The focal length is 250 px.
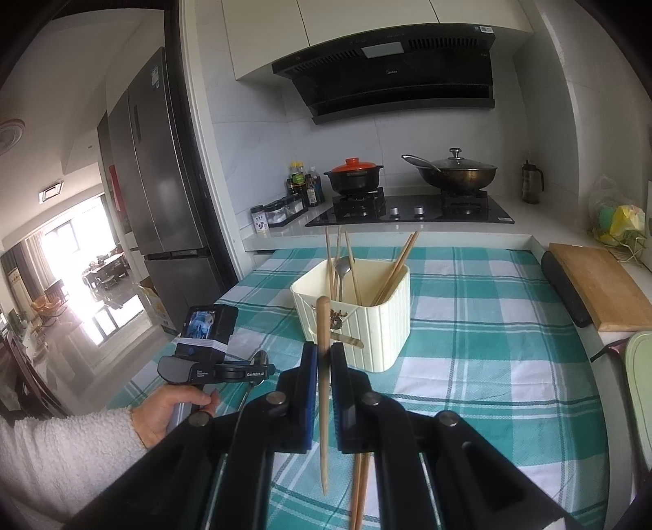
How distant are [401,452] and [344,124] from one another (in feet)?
4.463

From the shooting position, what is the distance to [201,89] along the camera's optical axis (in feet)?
2.166

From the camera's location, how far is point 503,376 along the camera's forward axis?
0.911 feet

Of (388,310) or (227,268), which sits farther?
(227,268)

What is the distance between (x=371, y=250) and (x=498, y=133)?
0.910 meters

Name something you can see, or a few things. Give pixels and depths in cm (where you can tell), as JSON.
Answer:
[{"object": "holder", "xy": [367, 318], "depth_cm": 31.1}, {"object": "stove", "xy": [408, 210], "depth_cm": 88.2}, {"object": "wooden cutting board", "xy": [599, 285]}, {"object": "wooden chopstick", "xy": [323, 391]}]

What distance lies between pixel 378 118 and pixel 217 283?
1119 millimetres

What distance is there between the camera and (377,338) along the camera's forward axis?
0.324m

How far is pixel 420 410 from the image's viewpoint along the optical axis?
0.925ft

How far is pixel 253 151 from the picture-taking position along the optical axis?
3.240 feet

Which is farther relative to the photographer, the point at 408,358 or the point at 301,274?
the point at 301,274

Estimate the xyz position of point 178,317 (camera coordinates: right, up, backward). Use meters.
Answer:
(-1.008, -0.248, -1.546)

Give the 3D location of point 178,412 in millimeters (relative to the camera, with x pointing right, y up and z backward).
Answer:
(-170, -155, -232)

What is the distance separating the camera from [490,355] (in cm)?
31.9

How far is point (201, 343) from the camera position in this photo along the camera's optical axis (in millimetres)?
276

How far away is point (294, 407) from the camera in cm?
7.2

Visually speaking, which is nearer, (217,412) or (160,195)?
(217,412)

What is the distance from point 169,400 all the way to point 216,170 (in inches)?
32.82
